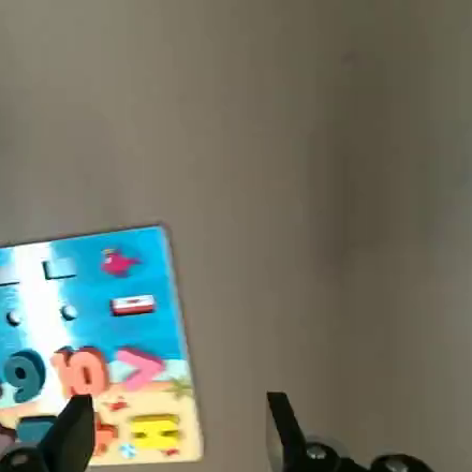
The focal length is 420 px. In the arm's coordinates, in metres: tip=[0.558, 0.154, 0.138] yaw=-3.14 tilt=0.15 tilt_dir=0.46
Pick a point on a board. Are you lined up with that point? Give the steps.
Board: at (142, 252)
Going straight down, the gripper lands at: (221, 302)
Error right in the picture ~ -0.054 m
Error up in the picture ~ 0.035 m
Picture right, in the arm's axes = (cos(yaw), sin(yaw)) = (cos(-3.14), sin(-3.14)) = (-1.000, -0.002)
Picture up, in the arm's axes = (-sin(yaw), cos(yaw)) = (0.002, -1.000)
Move = error right * picture right + error up * picture up = -0.054 * (-1.000, -0.002) + 0.035 * (0.002, -1.000) = (0.054, -0.035) m
Goal = tip + move = (0.558, 0.154) + (0.054, -0.035) = (0.612, 0.119) m
Distance to move = sqrt(0.054**2 + (-0.035)**2) = 0.064 m
Lined up (within 0.02 m)? 0.064 >= 0.02, so no
